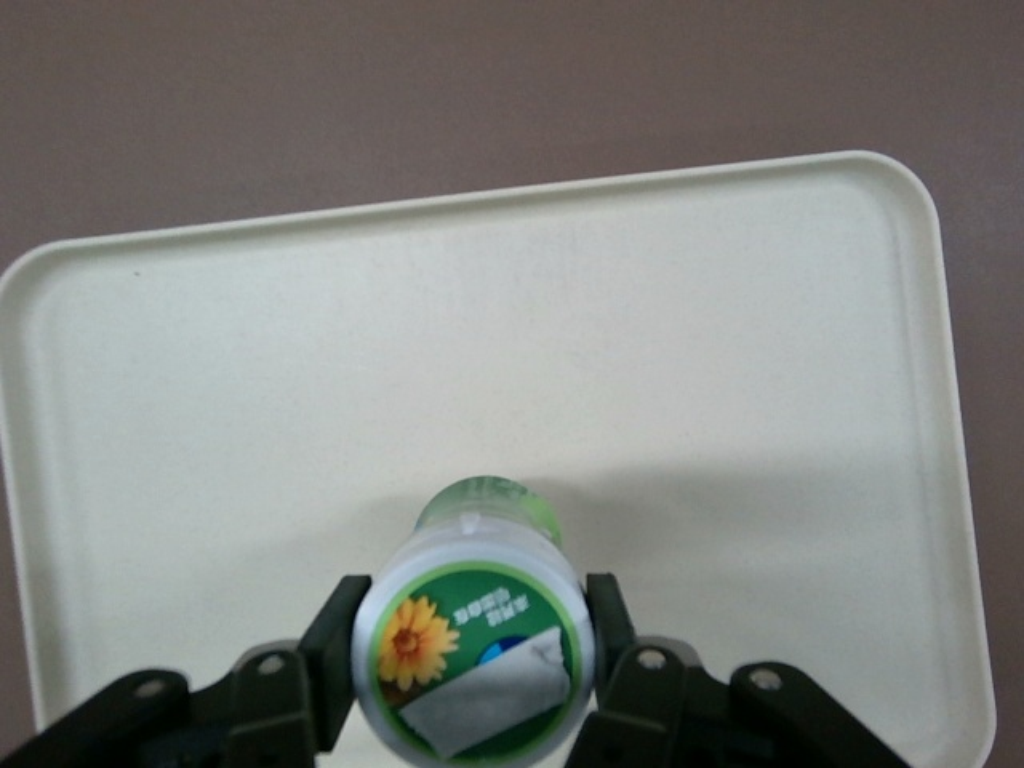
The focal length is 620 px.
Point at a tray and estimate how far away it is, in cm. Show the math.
Location: (701, 356)
Edge pixels: (16, 556), (964, 453)
Apparent span = √((964 - 16)² + (556 - 453)²) = 954 px
True span ≈ 39.5 cm
Distance = focal length · true span / apparent span = 620 · 39.5 / 954 = 25.7 cm
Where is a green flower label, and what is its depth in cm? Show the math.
Location: (474, 652)
Edge pixels: (372, 663), (580, 663)
Apparent span = 580 - 372 = 208 px
True span ≈ 4.4 cm
Distance = focal length · true span / apparent span = 620 · 4.4 / 208 = 13.1 cm
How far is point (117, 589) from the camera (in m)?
0.257
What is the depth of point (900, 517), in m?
0.264
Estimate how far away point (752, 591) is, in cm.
26.3
